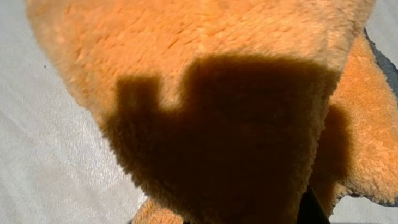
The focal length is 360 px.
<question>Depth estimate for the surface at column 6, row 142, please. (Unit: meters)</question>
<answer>0.173 meters, roughly.</answer>
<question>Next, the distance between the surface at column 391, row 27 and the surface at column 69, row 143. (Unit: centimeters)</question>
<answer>roughly 16.6 centimeters</answer>
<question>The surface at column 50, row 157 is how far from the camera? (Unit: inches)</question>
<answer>About 6.7 inches.</answer>
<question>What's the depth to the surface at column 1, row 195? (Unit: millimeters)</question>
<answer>The camera is 170 millimeters from the surface at column 1, row 195.</answer>
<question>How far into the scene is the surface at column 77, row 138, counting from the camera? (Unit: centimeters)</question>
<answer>The camera is 17.2 centimeters from the surface at column 77, row 138.</answer>
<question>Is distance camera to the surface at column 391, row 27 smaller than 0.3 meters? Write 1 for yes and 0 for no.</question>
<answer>1</answer>
